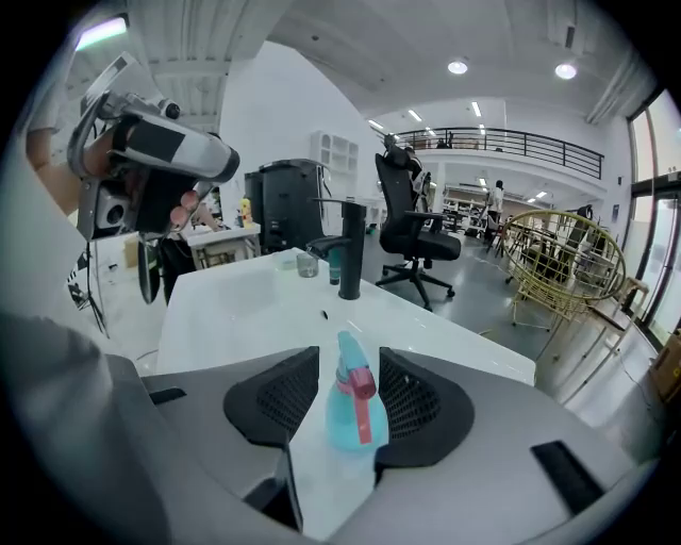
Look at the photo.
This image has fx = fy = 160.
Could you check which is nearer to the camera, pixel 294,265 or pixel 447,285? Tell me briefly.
Pixel 294,265.
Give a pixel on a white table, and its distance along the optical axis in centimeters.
246,308, 28 centimeters
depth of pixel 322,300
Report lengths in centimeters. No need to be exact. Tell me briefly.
31 centimeters, roughly.
